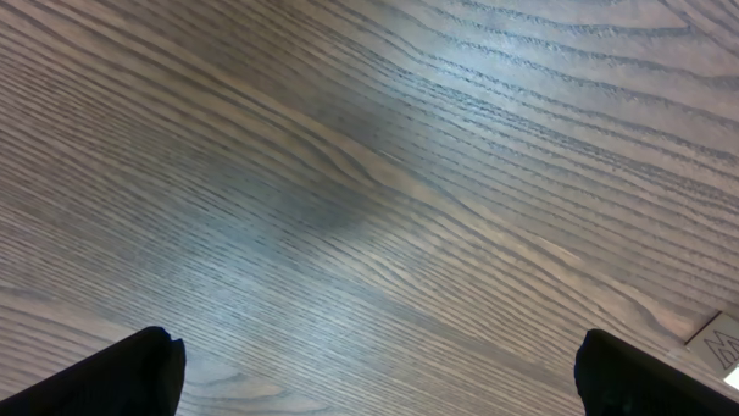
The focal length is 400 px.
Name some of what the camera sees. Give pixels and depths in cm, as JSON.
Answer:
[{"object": "bare table", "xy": [339, 173], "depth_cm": 20.0}]

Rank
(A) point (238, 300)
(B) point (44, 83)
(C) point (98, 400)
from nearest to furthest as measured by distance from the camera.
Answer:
(C) point (98, 400) → (B) point (44, 83) → (A) point (238, 300)

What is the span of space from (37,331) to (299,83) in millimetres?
212

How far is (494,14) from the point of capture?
0.177 m

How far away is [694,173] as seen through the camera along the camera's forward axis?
208 mm

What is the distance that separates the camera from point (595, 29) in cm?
18.1

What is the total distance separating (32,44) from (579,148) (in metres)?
0.261

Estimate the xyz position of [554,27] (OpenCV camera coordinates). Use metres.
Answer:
(0.084, -0.082, 0.180)

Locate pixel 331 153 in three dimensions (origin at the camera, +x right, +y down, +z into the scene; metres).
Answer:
(-0.019, -0.027, 0.196)

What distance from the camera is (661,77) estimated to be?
190 mm

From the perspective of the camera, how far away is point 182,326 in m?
0.229

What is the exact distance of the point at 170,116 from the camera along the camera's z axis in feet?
0.612

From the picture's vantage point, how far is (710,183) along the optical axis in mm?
210

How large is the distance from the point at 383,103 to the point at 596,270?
0.509ft

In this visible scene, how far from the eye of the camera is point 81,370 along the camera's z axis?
68 mm

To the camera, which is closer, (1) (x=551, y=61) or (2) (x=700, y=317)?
(1) (x=551, y=61)

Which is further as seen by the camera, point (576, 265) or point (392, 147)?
point (576, 265)

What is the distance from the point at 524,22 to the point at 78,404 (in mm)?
202
